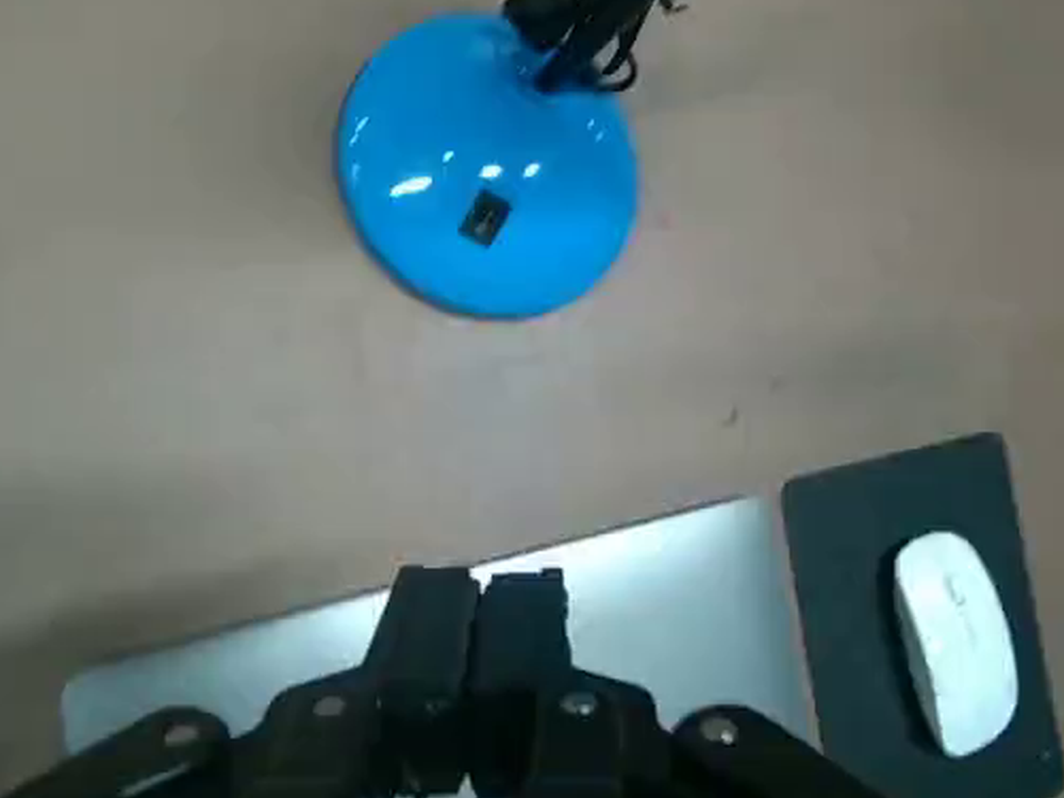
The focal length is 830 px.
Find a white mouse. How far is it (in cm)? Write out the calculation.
Pixel: (954, 624)
Endpoints: (930, 533), (983, 745)
Span in the image = sqrt((983 - 930)^2 + (745 - 533)^2) = 219 px
True span: about 11.3 cm
Distance = focal length * true span / span in the image = 830 * 11.3 / 219 = 42.8 cm
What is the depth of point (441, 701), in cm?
10.8
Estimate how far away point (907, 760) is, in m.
0.43
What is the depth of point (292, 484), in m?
0.33
